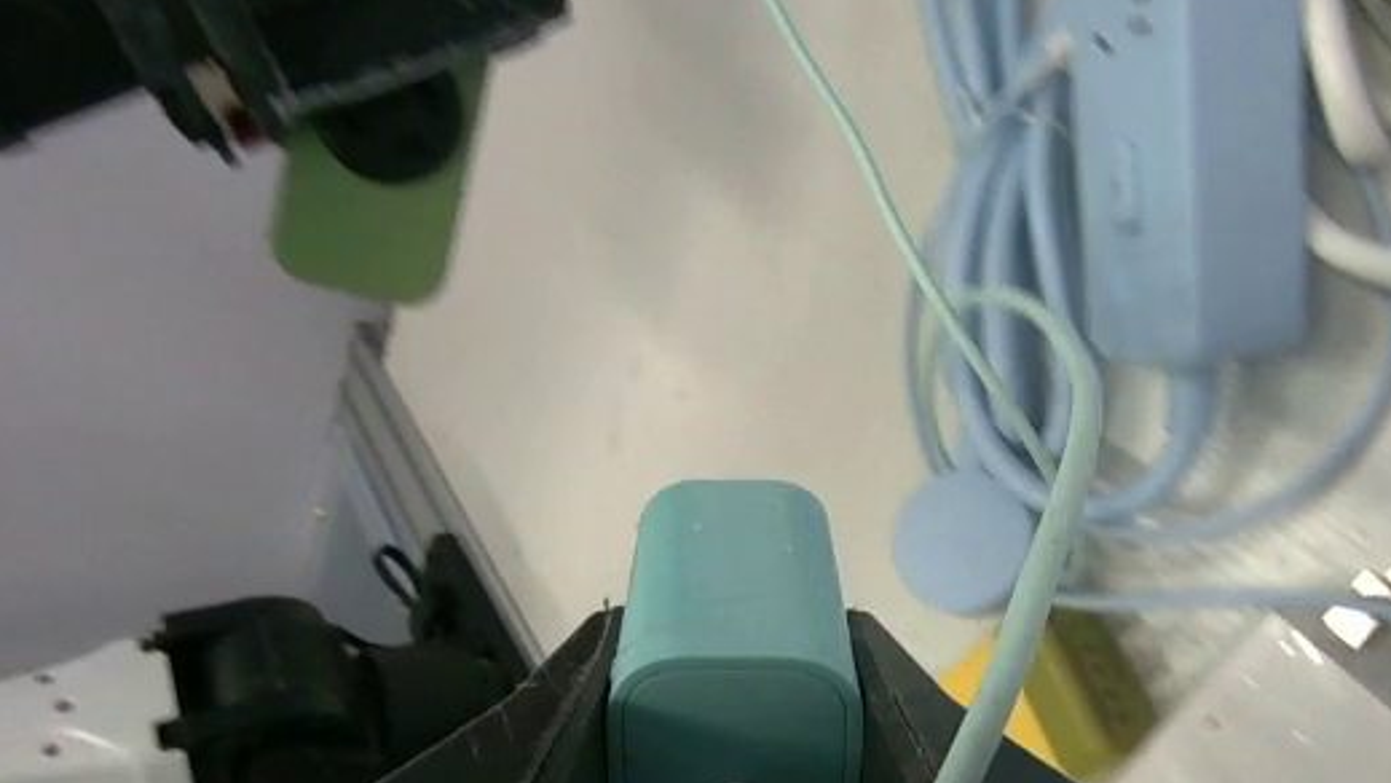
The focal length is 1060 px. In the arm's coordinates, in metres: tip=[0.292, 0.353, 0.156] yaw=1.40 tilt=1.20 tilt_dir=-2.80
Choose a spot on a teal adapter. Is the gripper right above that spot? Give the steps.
Teal adapter: at (733, 677)
Going straight down, the gripper lands at: (1233, 612)
Offset right in the image: about 0.030 m (measured parallel to the ground, though from here the point appears left of the landing spot)
Offset up in the image: about -0.003 m
Image right, in the arm's axes = (cos(yaw), sin(yaw)) = (cos(1.40), sin(1.40)) = (0.170, 0.985)
Image up, in the arm's axes = (-sin(yaw), cos(yaw)) = (-0.985, 0.170)
Move = offset right * image right + offset up * image up = 0.030 * (0.170, 0.985) + (-0.003) * (-0.985, 0.170) = (0.008, 0.029) m
New position = tip + move = (0.292, 0.353) + (0.008, 0.029) = (0.300, 0.382) m
Length of the move = sqrt(0.008^2 + 0.029^2) = 0.030 m
Lined up (within 0.02 m)? 0.030 >= 0.02, so no
